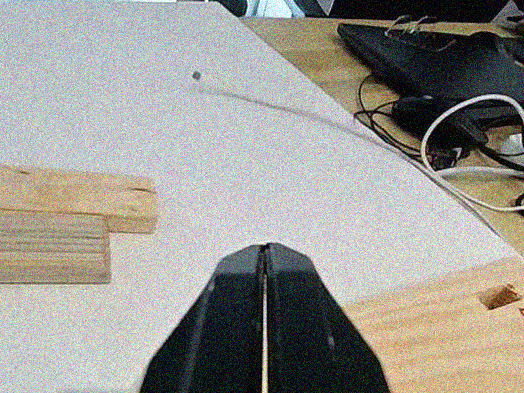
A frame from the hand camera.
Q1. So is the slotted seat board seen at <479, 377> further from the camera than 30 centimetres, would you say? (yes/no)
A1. No

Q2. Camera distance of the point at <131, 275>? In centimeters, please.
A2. Approximately 20.9 centimetres

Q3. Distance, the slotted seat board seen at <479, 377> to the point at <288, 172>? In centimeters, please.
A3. Approximately 19.7 centimetres

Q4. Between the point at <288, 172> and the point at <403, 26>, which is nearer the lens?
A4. The point at <288, 172>

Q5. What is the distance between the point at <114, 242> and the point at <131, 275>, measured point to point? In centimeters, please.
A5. Approximately 2.6 centimetres

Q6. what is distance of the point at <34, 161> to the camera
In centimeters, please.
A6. Approximately 25.5 centimetres

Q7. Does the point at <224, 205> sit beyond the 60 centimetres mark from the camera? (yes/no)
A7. No

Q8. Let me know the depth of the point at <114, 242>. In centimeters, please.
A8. Approximately 22.2 centimetres

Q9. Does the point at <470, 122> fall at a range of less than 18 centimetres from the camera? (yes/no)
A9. No

